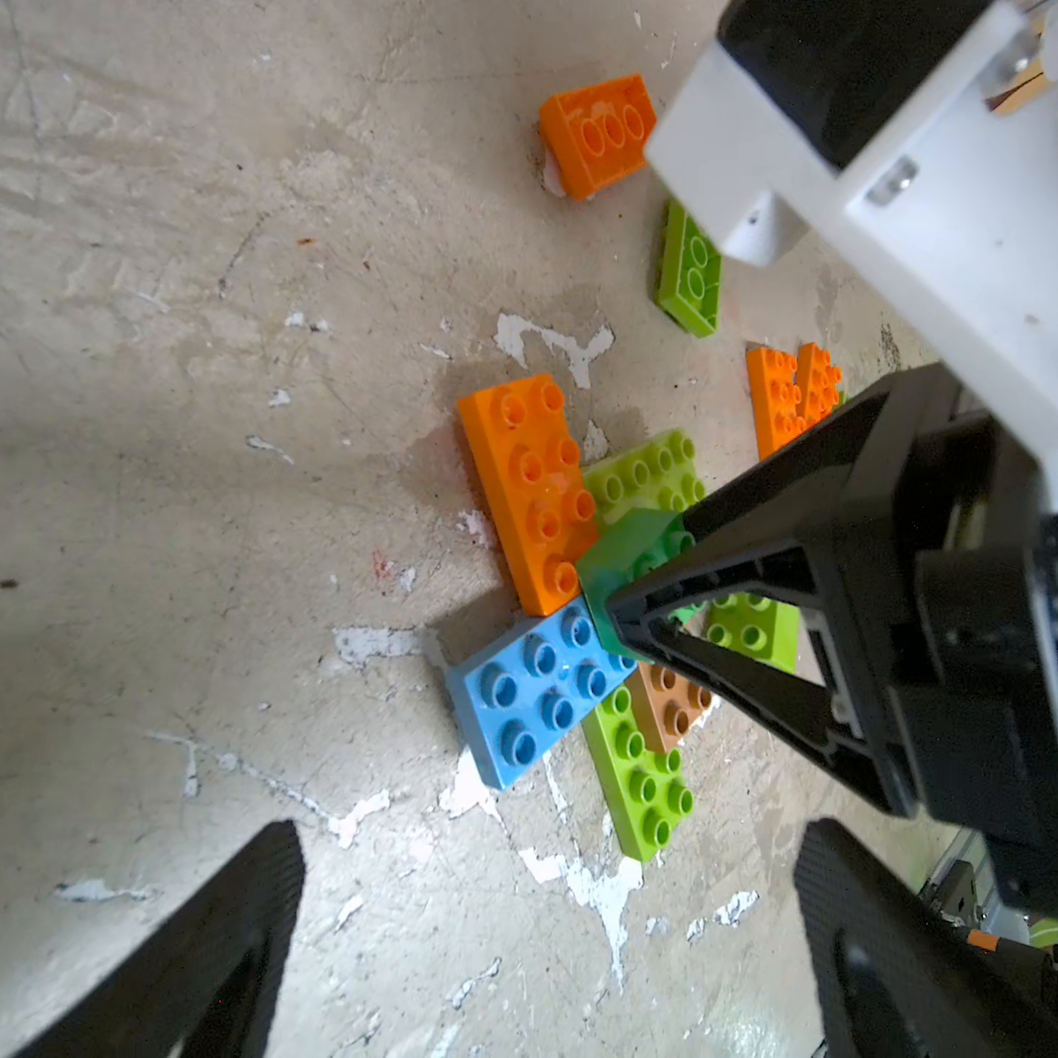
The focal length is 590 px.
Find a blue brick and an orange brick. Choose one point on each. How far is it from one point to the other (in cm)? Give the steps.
Blue brick: pixel (527, 689), depth ≈ 16.6 cm
Orange brick: pixel (516, 416), depth ≈ 17.5 cm
Gap across the image ≈ 7.3 cm
Depth gap = 17.5 - 16.6 = 0.9 cm
Straight-line distance = √(gap across the image² + depth gap²) = √(7.3² + 0.9²) = 7.4 cm
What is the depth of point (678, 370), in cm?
26.9
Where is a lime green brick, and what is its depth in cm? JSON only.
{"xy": [651, 802], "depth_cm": 20.5}
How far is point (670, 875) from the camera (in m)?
0.23
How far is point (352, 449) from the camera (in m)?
0.16
